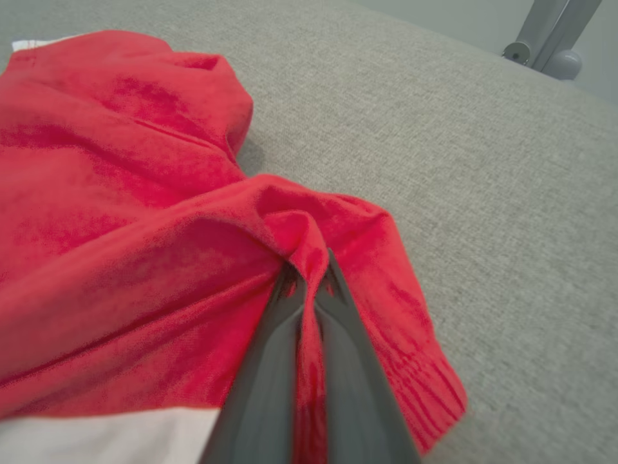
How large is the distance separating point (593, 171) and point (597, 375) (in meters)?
0.10

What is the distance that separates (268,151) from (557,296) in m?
0.12

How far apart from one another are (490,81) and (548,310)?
0.454ft

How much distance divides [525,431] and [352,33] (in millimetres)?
226

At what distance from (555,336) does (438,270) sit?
41 millimetres

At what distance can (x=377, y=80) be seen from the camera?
0.584 feet

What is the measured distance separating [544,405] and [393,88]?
15.3 cm

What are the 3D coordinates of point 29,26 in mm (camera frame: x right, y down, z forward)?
(-211, -155, 221)

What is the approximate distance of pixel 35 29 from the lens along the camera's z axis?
0.716ft

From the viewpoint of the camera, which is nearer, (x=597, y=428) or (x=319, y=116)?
(x=597, y=428)

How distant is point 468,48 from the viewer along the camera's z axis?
0.683 ft

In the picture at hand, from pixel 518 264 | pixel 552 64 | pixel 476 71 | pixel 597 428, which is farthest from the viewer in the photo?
pixel 552 64

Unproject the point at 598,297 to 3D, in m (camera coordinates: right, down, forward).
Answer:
(0.101, 0.023, 0.111)

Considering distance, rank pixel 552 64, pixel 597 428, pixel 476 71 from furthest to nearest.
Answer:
pixel 552 64, pixel 476 71, pixel 597 428

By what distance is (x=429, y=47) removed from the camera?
20.4 centimetres

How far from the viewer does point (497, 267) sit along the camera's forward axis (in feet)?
0.38

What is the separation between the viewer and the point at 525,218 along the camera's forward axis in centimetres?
12.8

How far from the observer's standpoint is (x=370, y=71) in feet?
0.60

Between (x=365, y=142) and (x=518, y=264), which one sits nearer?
(x=518, y=264)

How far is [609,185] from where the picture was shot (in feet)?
0.46

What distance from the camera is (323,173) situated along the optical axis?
13.9cm

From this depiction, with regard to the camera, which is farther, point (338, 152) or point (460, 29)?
point (460, 29)

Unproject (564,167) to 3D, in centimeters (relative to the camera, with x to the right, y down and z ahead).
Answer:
(11.6, -2.9, 14.5)
